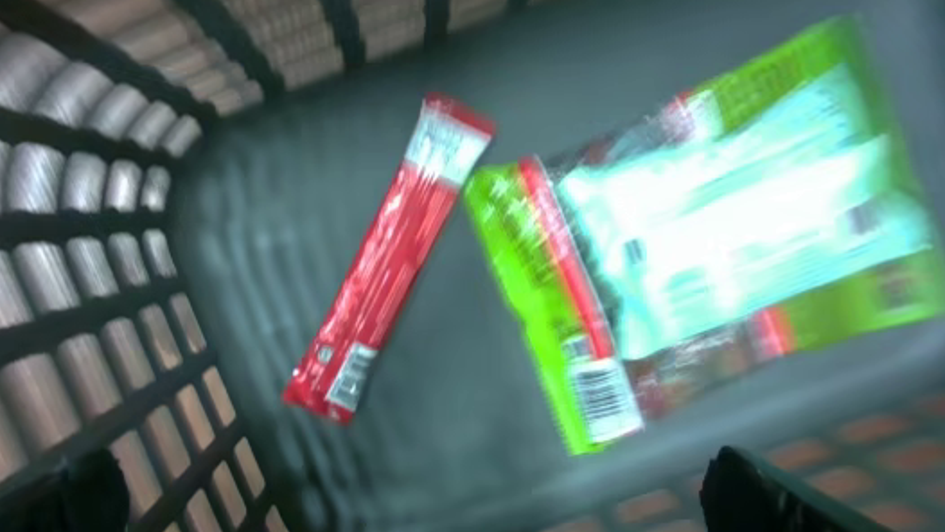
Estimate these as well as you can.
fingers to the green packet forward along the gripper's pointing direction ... 148 mm
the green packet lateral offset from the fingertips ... right by 121 mm
